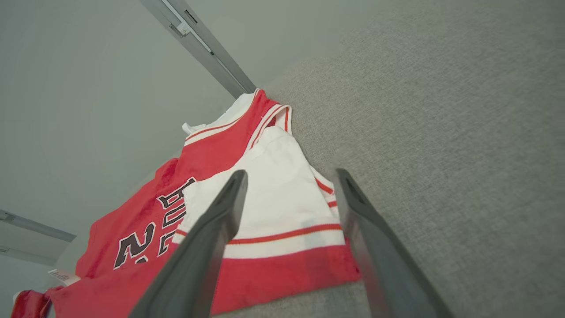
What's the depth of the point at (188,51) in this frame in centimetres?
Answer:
About 52.0 centimeters
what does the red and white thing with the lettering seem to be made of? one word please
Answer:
fabric
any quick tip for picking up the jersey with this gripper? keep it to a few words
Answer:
pinch an edge, lift gently
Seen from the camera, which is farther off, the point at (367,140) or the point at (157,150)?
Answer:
The point at (157,150)
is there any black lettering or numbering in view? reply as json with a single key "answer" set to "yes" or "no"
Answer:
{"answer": "yes"}
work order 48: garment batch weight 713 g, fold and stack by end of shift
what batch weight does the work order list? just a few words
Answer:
713 g
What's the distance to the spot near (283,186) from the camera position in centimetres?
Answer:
About 17.2 centimeters
